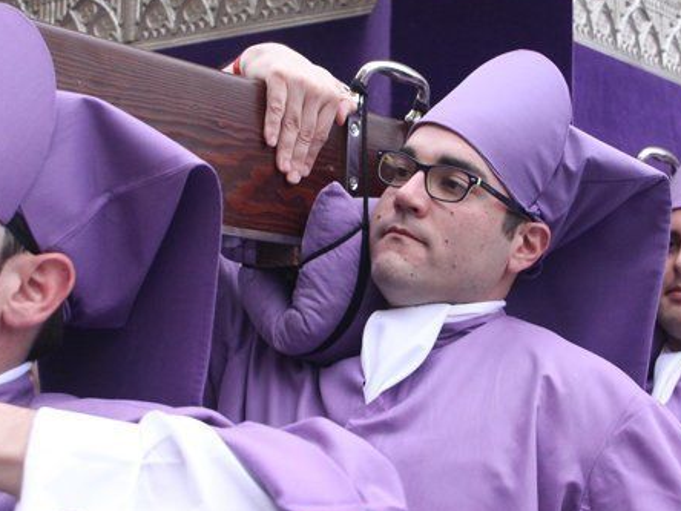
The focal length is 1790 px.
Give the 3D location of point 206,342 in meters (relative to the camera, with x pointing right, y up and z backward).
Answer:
(-0.16, -0.11, -2.22)

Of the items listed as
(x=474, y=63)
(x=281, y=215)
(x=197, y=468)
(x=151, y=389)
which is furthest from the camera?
(x=474, y=63)

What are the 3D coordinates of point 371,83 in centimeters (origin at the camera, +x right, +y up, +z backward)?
(6, 36, -371)

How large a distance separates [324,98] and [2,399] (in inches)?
34.9

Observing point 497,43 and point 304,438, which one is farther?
point 497,43

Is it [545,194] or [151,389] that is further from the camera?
[545,194]

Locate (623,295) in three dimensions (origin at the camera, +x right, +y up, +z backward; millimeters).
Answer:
(472, -67, -2972)

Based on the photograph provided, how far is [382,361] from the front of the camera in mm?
2747

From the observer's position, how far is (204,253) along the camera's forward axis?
2229 millimetres

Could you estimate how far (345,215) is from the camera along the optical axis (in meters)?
2.77

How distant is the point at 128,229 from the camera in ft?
7.24

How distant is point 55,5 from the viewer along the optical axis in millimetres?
4626

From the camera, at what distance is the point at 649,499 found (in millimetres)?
2551

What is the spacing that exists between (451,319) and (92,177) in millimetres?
823

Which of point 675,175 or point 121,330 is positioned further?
point 675,175

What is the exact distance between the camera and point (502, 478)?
8.48 feet

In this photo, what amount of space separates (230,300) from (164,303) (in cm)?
68

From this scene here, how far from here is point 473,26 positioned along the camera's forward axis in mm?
3714

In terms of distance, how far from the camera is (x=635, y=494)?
2554 millimetres

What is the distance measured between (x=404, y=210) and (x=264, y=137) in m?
0.24

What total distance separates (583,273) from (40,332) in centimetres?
115

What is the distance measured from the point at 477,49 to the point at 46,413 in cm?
201

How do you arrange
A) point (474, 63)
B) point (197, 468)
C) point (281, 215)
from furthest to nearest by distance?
point (474, 63) → point (281, 215) → point (197, 468)
